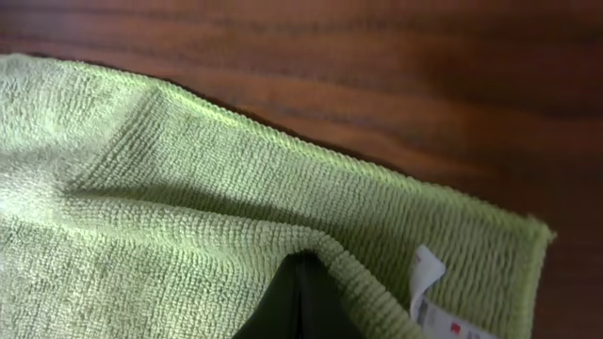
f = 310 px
The camera is separated from the spot at <198, 69> by 122 mm.
From the camera's viewpoint, the farther of the spot at <64, 115> and the spot at <447, 303> is the spot at <64, 115>.
The depth of the spot at <187, 33> is 127 mm.
The camera sees the spot at <409, 277> at a depth of 92 mm.
From the lens, the spot at <214, 190> is about 109 mm away.
The distance from the camera to the spot at <196, 227> is 100 mm.
